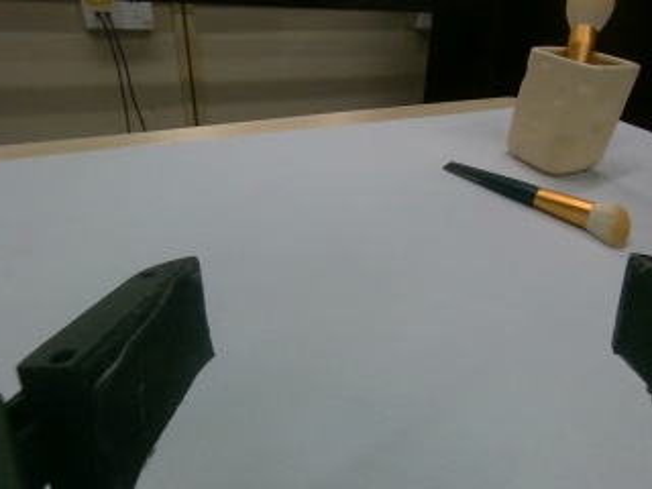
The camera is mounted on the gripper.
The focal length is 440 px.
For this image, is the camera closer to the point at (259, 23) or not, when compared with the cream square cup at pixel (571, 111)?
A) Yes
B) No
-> B
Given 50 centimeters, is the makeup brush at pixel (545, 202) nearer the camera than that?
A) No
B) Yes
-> B
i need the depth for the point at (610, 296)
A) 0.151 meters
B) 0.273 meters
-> B
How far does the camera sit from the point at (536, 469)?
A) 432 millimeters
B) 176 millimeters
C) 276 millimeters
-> B
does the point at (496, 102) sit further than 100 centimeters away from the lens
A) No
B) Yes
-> A
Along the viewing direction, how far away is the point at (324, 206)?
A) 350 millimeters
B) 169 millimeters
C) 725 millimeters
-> A
